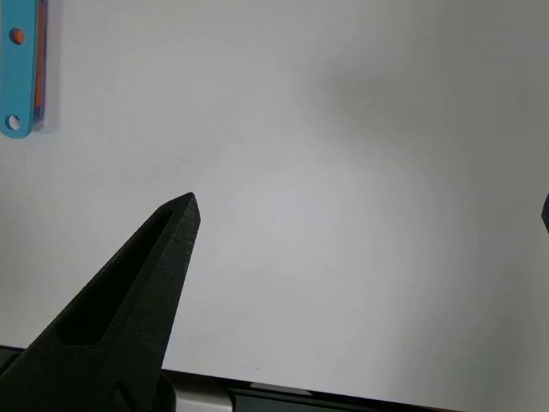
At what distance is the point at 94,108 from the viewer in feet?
0.99

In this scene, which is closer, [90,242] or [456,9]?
[456,9]

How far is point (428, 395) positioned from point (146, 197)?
0.772 feet

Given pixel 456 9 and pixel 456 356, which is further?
pixel 456 356

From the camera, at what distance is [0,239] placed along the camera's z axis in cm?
33.1

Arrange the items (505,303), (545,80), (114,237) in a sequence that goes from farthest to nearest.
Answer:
(114,237)
(505,303)
(545,80)

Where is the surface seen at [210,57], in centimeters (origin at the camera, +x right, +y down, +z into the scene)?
(-3.7, -8.9, 28.5)

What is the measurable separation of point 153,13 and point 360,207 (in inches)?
6.70

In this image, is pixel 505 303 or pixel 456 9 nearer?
pixel 456 9

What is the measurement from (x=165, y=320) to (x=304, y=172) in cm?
19.2

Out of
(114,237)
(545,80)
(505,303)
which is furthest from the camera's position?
(114,237)

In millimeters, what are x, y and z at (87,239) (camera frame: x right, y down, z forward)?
(-122, 23, 321)

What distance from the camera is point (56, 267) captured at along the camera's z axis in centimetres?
32.8

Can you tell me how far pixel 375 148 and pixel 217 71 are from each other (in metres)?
0.11

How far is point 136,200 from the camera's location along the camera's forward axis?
0.31 metres

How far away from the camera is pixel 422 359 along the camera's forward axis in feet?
0.98

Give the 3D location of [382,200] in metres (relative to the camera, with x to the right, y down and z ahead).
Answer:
(0.069, -0.004, 0.283)

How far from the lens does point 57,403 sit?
0.07 m

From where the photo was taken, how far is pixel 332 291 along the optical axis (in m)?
0.30

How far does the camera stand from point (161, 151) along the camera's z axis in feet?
0.99

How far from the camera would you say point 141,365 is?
0.09 m

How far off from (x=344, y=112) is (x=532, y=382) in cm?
22.4

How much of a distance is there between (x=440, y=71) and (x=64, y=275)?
27.9 centimetres
